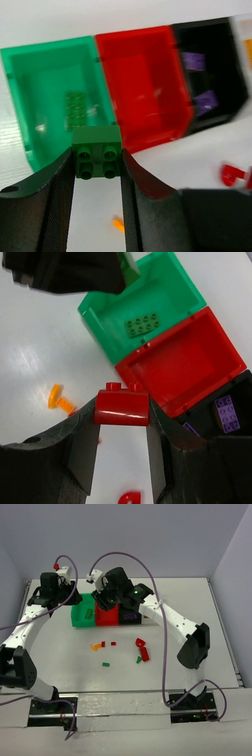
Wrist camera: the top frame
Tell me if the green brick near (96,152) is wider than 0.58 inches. Yes.
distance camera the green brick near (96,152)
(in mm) 130 millimeters.
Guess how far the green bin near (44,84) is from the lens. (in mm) 329 millimeters.
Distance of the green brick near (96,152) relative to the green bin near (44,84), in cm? 23.5 centimeters.
